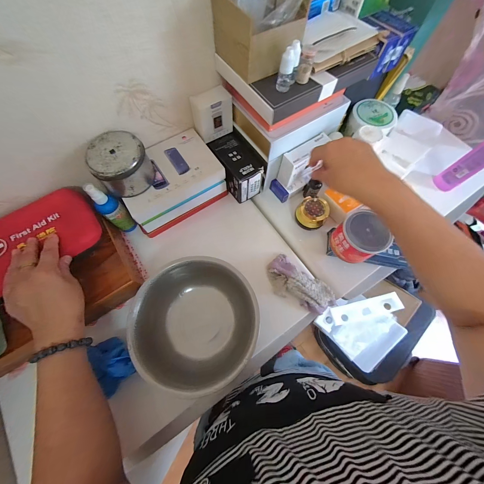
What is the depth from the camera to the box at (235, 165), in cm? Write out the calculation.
Opposite edges: (226, 134), (256, 195)
True size across the view: about 15.1 cm
Apparent size = sqrt((256 - 226)^2 + (195 - 134)^2) = 68 px
Focal length: about 220 px
Distance from the camera = focal length * true size / apparent size = 220 * 15.1 / 68 = 48.9 cm
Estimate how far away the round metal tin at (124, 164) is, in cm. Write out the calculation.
Opposite edges: (86, 163), (152, 163)
True size across the view: about 11.7 cm
Apparent size = 152 - 86 = 66 px
Distance from the camera = focal length * true size / apparent size = 220 * 11.7 / 66 = 39.0 cm
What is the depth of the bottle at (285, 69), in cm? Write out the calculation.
Opposite edges: (290, 46), (282, 92)
True size across the view: about 7.0 cm
Apparent size = sqrt((290 - 282)^2 + (92 - 46)^2) = 47 px
Distance from the camera = focal length * true size / apparent size = 220 * 7.0 / 47 = 32.8 cm
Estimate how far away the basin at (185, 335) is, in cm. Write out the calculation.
Opposite edges: (193, 256), (193, 397)
True size across the view: about 25.0 cm
Apparent size = 397 - 256 = 141 px
Distance from the camera = focal length * true size / apparent size = 220 * 25.0 / 141 = 39.0 cm
